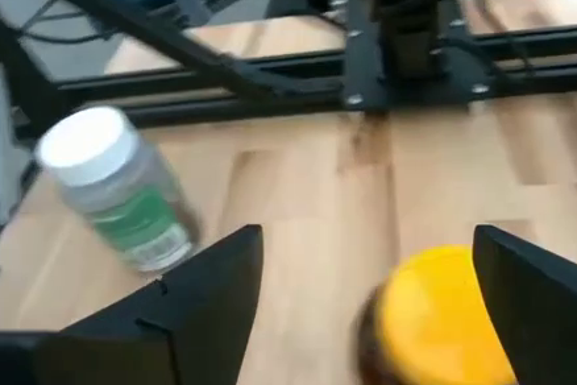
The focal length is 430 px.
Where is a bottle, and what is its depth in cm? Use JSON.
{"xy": [106, 165], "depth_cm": 24.7}
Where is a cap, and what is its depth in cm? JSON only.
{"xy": [88, 144], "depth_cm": 24.7}
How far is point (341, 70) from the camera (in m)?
0.437
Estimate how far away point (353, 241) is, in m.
0.313
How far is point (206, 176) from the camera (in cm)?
38.0
